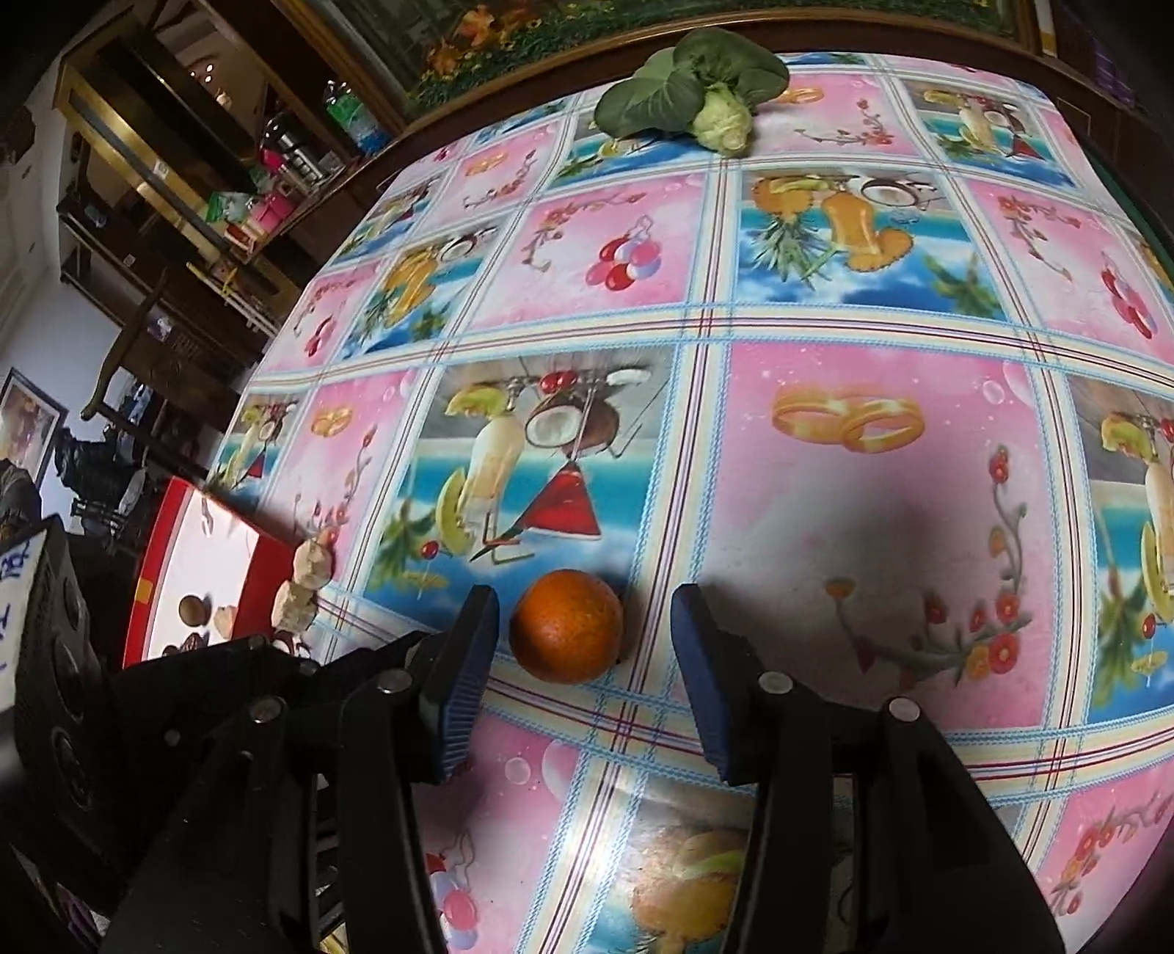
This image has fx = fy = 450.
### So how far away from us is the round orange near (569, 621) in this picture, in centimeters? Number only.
11.3

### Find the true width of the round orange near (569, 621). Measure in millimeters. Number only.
31

